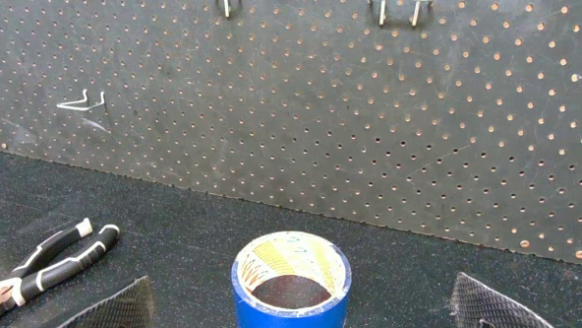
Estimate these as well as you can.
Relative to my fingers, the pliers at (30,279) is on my left.
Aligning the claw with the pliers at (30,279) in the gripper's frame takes 24.1 cm left and 13.5 cm down.
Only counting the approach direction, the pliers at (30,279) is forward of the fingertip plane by 12.8 cm.
